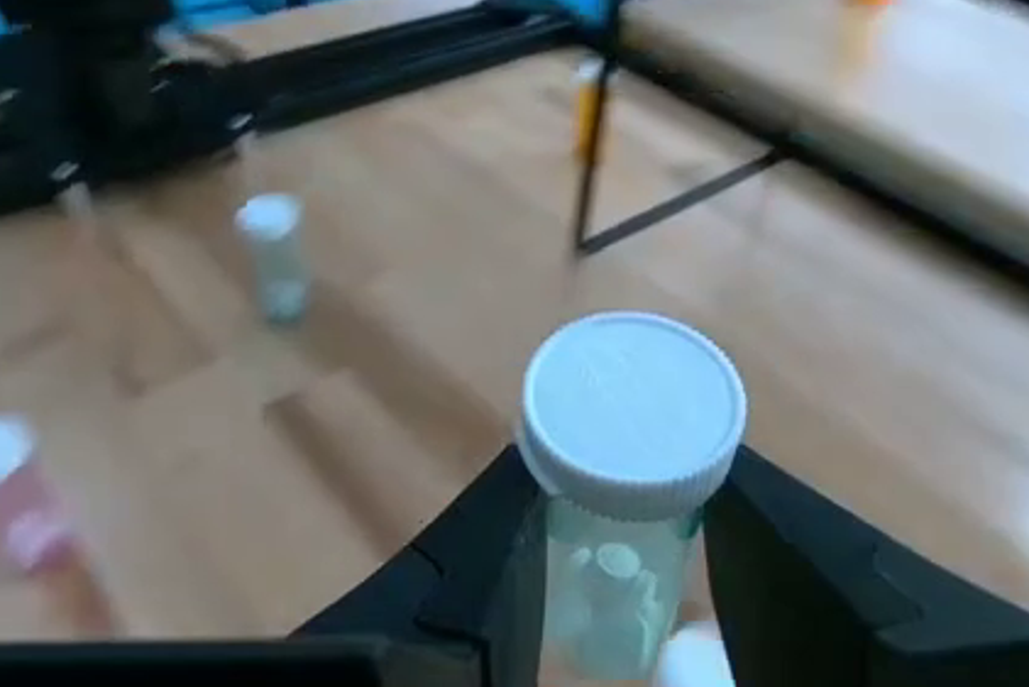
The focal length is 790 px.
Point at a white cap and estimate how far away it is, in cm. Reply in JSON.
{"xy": [634, 397], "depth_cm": 8.9}
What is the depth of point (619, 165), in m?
0.558
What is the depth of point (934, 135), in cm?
30.4
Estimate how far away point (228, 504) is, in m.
0.330
